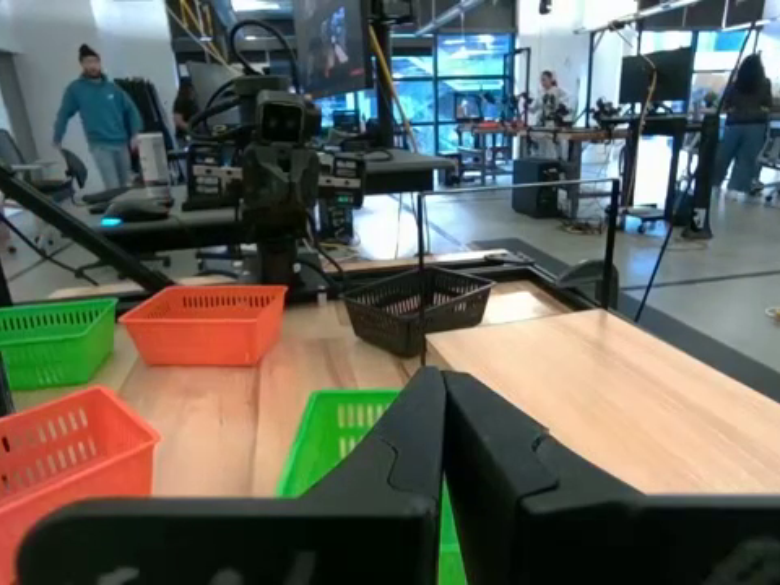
Input: The black basket at pixel [397, 325], left of the hand or right of it?
Output: left
Input: Compute the distance along the gripper's forward axis from the finger tips to the black basket at pixel [397, 325]. Measure in cm. A rough figure will do. Digits only.
Output: 42
